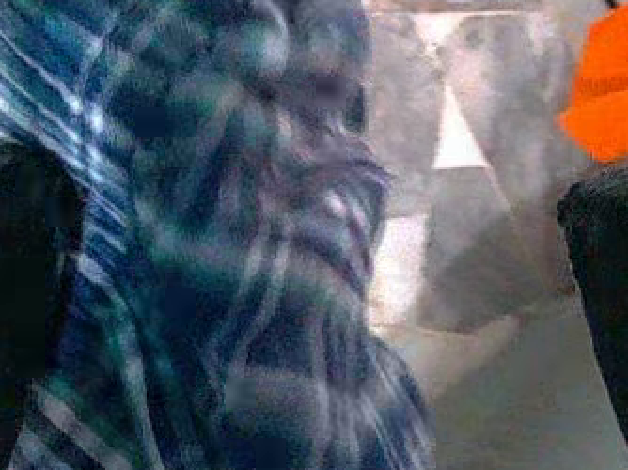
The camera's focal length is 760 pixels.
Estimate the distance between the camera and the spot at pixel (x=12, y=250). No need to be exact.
Somewhere near 8 centimetres.
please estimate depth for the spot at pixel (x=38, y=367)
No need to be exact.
It's roughly 8 centimetres from the lens.
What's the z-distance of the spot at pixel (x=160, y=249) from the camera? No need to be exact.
Somewhere near 9 centimetres.
